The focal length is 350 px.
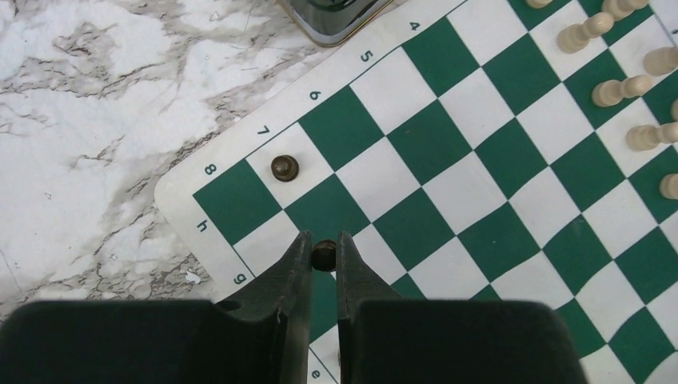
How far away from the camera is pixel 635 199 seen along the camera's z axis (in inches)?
8.54

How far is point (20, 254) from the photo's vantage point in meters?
0.196

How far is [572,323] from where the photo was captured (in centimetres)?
21.6

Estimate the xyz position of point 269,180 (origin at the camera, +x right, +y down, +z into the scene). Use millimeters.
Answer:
(-43, -9, 202)

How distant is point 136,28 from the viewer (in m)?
0.197

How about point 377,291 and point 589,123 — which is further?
point 589,123

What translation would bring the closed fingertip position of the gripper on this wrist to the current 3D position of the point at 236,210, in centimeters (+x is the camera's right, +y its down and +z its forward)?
(-5.5, -1.1, 5.2)

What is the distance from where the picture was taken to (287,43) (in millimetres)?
202

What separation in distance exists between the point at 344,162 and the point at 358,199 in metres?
0.023

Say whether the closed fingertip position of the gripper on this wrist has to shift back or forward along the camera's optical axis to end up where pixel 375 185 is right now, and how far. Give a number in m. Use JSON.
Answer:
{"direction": "forward", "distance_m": 0.057}

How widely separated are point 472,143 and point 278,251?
13.3 cm

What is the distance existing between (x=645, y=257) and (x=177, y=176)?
0.294 m

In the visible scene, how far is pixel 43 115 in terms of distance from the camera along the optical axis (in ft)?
0.638

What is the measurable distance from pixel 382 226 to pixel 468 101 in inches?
3.61

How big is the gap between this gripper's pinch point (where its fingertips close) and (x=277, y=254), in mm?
65

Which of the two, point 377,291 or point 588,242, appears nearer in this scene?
point 377,291

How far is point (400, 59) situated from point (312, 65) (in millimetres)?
52

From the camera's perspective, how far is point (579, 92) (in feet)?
0.698

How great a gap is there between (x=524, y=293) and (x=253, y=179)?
7.06 inches

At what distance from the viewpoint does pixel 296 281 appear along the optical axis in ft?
0.298

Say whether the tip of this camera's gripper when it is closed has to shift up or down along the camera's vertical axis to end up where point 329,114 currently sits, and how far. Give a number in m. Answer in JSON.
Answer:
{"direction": "up", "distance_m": 0.067}

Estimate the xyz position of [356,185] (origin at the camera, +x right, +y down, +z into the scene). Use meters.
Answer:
(0.008, -0.006, 0.205)

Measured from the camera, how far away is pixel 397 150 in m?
0.206

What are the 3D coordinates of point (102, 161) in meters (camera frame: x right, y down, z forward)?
(-0.138, -0.020, 0.197)

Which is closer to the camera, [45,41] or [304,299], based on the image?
[304,299]
